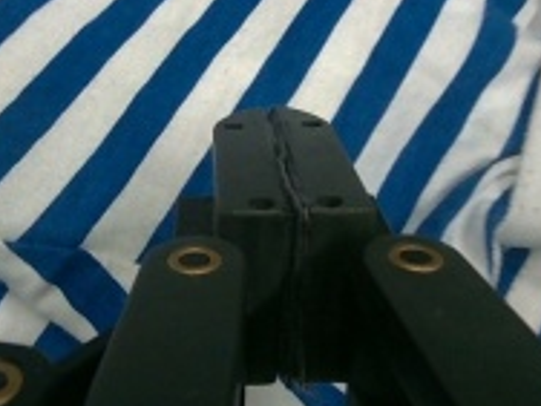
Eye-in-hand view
Looking through the camera, point (130,321) is about 7 centimeters away.
Going straight from point (211,306) to point (433,168) covers 9 centimeters.
Of the two, point (107,131) and point (211,306), the farther is point (107,131).
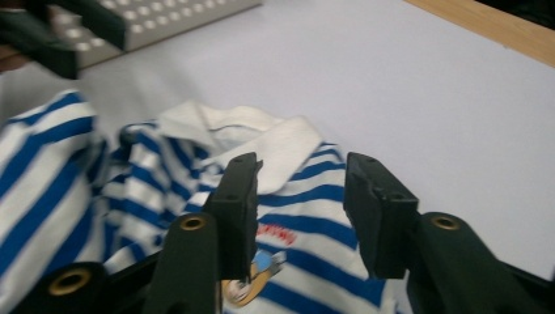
Looking through the camera, point (409,208) is about 7 centimeters away.
Going straight from point (409,208) to point (110,172) covers 20 centimeters.
Of the two, point (145,170) and point (110,172), the farther is point (110,172).
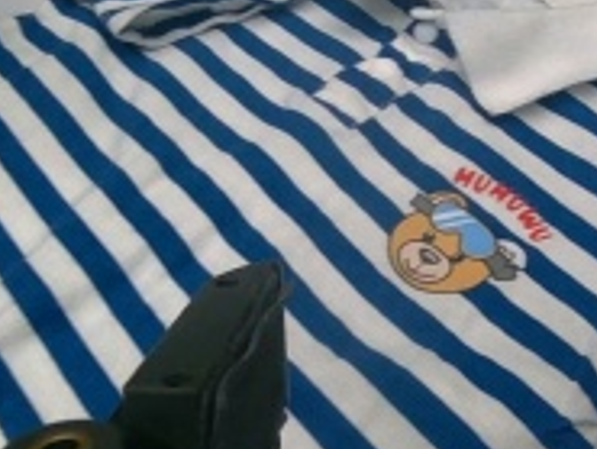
Looking through the camera, point (582,37) is about 24 centimeters away.
Going straight from point (40,79) to point (101,398) covers 14 centimeters.
Of the two, point (40,79) and point (101,398), the farther is point (40,79).
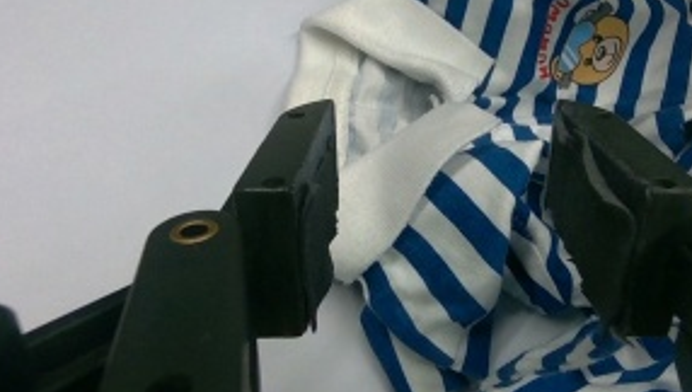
Looking through the camera, point (560,30) is about 21 centimeters away.
Going straight from point (594,209) to point (560,30) covers 15 centimeters.
Of the two, point (594,209) and point (296,366), the farther is point (296,366).
